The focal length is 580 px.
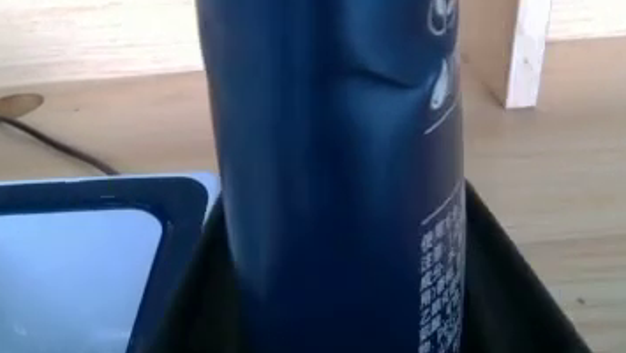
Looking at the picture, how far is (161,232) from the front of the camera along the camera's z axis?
15.5 centimetres

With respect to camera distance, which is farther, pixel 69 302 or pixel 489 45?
pixel 489 45

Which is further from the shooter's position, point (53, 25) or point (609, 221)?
point (53, 25)

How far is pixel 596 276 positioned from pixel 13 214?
0.689ft

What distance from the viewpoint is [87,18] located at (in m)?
0.420

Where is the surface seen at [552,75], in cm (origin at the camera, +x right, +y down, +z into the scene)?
(15.5, -6.5, 37.8)

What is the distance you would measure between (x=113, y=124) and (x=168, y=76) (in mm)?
71

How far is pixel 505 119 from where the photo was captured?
33.3 centimetres

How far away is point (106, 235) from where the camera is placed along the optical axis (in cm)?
15.6

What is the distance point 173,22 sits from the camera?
0.422 meters

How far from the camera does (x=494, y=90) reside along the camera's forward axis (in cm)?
36.1

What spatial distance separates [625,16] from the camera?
434mm

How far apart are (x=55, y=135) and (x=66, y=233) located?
0.238m

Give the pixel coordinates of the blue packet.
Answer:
(332,159)

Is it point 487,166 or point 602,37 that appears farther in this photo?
point 602,37

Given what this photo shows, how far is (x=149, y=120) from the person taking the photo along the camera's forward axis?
14.77 inches

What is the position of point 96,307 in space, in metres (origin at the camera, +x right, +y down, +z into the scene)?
(-0.052, 0.032, 0.135)

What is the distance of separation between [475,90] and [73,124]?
0.860 feet
